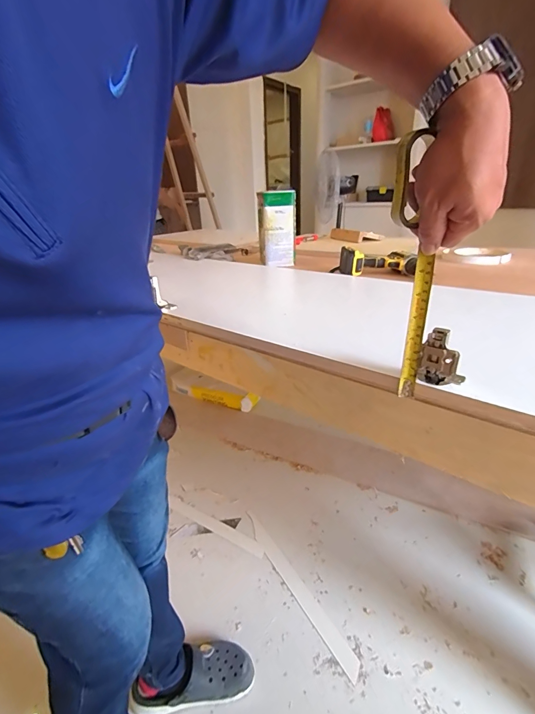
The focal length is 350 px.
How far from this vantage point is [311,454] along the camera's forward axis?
1.441 m

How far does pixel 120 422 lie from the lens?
366 millimetres

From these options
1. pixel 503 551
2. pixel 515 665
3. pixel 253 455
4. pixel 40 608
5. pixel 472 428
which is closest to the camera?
pixel 40 608

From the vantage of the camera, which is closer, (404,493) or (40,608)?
(40,608)

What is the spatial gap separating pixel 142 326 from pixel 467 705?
103.4cm

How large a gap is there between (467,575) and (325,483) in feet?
1.604

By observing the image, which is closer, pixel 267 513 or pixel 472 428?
pixel 472 428

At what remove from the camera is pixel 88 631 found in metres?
0.427

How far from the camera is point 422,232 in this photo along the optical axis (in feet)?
1.115

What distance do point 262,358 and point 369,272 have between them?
422 mm

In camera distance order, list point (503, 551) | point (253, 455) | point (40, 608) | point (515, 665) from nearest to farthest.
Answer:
point (40, 608)
point (515, 665)
point (503, 551)
point (253, 455)

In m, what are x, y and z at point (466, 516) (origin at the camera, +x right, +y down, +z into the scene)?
(0.644, 0.516, 1.139)

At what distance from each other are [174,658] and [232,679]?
13.8 cm

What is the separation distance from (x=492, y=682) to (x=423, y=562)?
0.280m

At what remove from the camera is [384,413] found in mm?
679

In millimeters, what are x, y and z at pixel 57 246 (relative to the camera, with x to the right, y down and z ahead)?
(-103, -54, 173)

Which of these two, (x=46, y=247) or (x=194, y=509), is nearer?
(x=46, y=247)

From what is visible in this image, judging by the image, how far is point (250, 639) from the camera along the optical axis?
2.871ft

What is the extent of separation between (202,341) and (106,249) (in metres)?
0.727

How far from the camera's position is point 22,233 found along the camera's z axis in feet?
0.526

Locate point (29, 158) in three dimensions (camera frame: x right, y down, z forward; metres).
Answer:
(-0.104, -0.086, 0.153)

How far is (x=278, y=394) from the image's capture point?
2.733 feet

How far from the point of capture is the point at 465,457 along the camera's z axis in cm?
59.9
